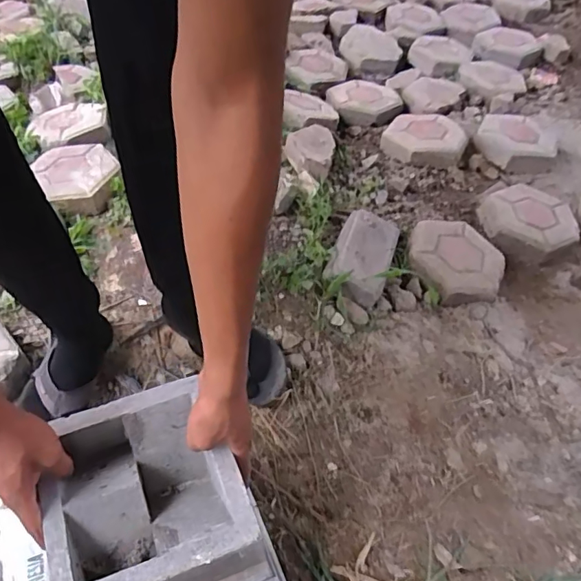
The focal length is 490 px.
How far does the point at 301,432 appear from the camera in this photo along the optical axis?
0.74m

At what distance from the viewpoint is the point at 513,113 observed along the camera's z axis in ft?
4.88

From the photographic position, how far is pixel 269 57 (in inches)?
12.53

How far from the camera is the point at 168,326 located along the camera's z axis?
2.843 feet

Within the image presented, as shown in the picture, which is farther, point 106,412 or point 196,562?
point 106,412

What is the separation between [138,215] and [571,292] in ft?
3.11

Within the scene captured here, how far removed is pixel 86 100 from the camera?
127.2 centimetres

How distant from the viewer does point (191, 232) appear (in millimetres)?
393

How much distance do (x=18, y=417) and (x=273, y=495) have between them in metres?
0.38

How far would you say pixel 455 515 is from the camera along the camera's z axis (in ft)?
2.28

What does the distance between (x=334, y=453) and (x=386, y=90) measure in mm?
1160

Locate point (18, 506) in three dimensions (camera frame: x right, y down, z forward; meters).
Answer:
(-0.256, 0.203, 0.429)

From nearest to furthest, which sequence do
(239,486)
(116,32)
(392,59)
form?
1. (239,486)
2. (116,32)
3. (392,59)

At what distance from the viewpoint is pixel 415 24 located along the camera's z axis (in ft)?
6.14

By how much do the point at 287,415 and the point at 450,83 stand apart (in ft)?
4.13

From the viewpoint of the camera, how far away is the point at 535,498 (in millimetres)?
761

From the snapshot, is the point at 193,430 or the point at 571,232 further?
the point at 571,232

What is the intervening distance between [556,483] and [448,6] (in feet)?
5.84

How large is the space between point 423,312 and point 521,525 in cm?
41.3

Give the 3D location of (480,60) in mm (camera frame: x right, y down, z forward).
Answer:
(591, -714, 1698)

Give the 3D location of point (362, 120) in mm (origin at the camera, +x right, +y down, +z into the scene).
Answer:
(193, -464, 1451)

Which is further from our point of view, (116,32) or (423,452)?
(423,452)

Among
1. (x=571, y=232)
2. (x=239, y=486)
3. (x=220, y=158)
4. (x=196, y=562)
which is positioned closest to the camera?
(x=220, y=158)
